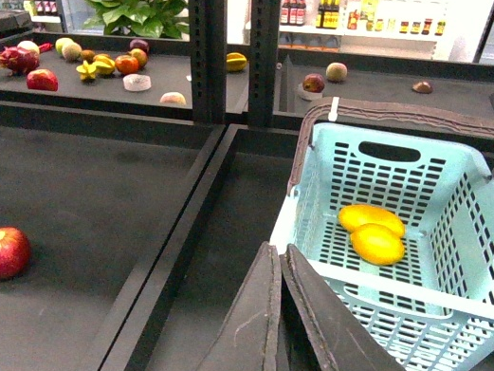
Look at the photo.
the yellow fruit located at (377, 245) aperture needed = 3.1 inches
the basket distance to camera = 19.8 inches
